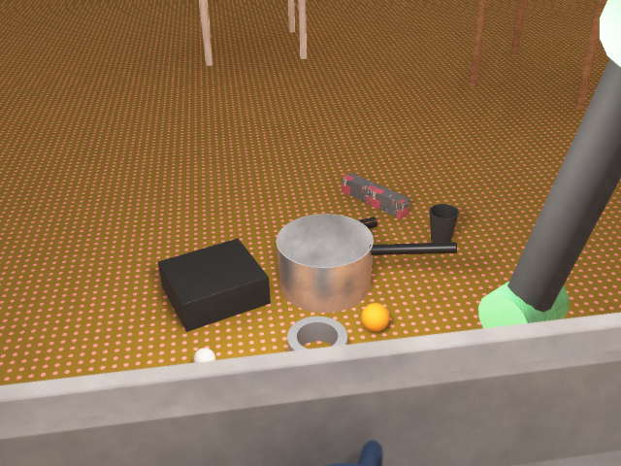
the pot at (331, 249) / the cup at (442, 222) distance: 0.9 ft.
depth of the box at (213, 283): 4.3 ft.
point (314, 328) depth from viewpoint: 4.1 ft.
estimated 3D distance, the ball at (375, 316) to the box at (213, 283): 1.1 ft.
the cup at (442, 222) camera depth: 4.9 ft.
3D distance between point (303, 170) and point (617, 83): 3.8 ft.
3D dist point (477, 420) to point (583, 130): 1.7 ft.
